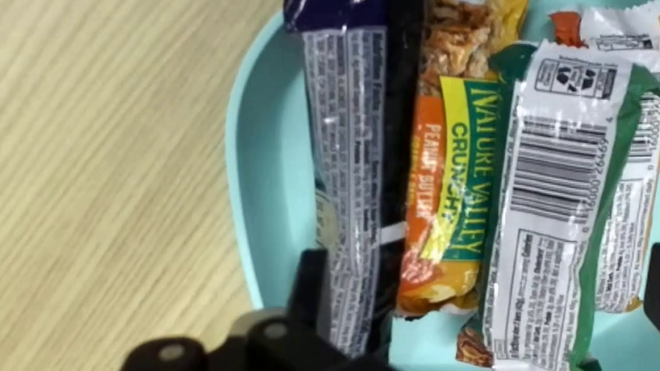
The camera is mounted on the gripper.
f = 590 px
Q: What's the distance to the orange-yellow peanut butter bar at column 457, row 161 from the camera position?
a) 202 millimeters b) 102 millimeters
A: a
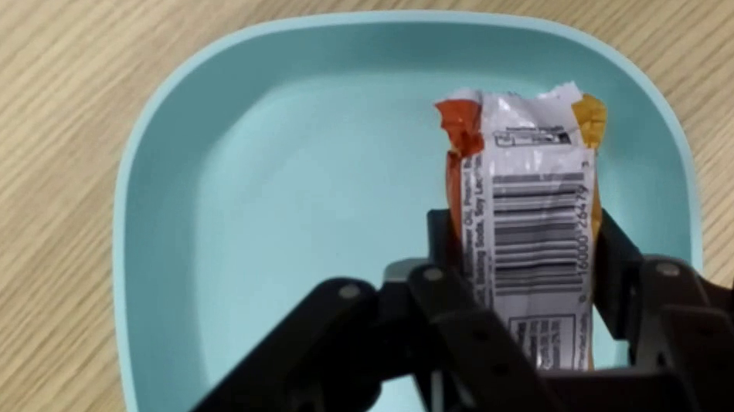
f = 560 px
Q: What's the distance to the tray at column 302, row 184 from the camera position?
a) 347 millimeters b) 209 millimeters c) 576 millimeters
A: b
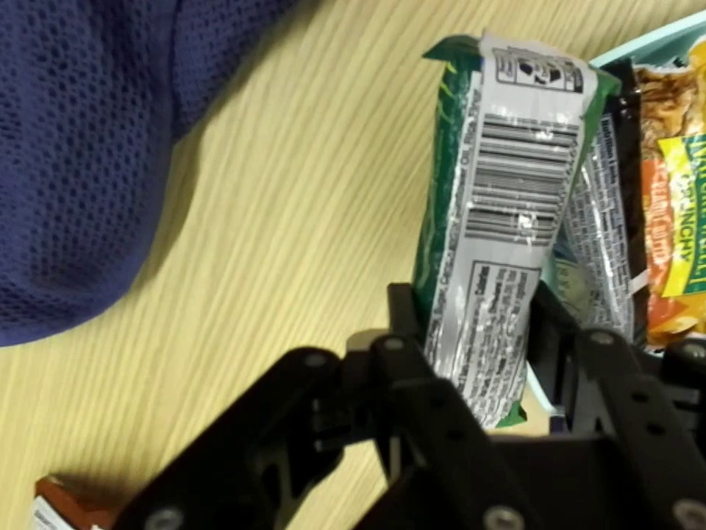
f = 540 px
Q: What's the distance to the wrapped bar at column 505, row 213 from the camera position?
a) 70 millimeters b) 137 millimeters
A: b
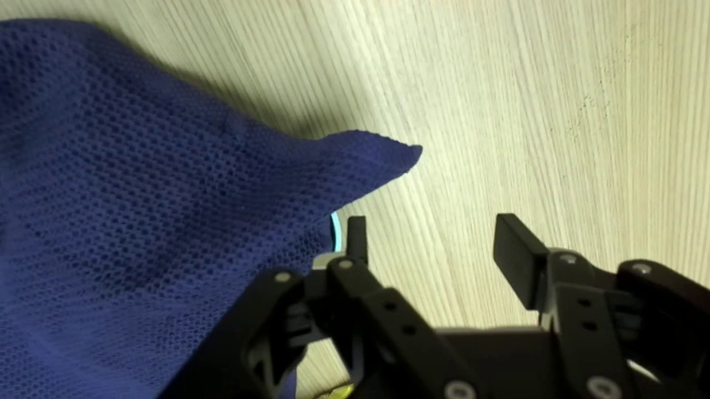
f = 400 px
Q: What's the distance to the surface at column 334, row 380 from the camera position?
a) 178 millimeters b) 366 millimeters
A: b
